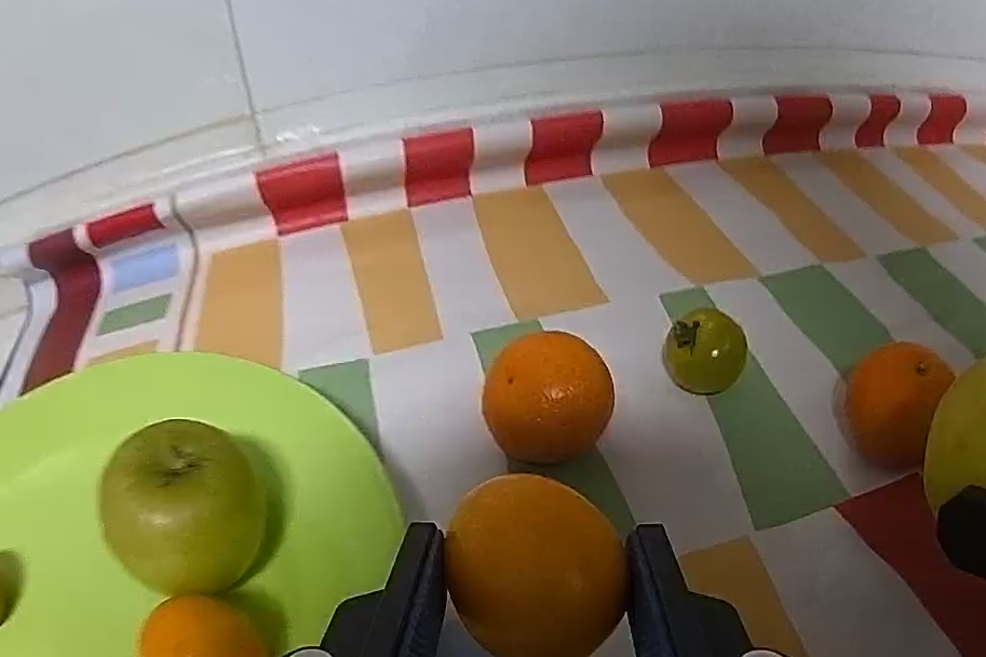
Turned a quarter turn counterclockwise, would the big yellow fruit at (x=532, y=558) sit above the green apple in the picture?
yes
Someone behind the camera is looking at the green apple. Which way should they turn their head to see the big yellow fruit at (x=532, y=558), left or right?
right
